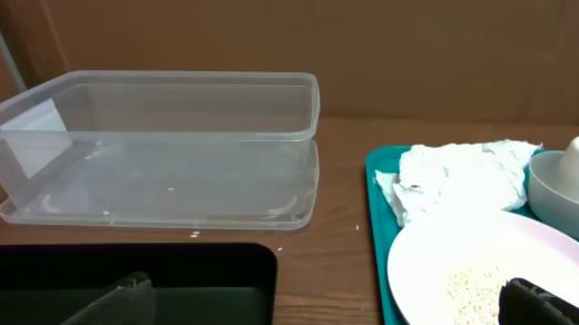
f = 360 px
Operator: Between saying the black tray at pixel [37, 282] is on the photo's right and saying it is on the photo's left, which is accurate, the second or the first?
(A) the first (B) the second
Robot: (B) the second
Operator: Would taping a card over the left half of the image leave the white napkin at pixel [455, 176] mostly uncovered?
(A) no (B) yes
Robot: (B) yes
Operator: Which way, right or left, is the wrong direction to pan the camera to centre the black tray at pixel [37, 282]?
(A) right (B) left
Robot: (A) right
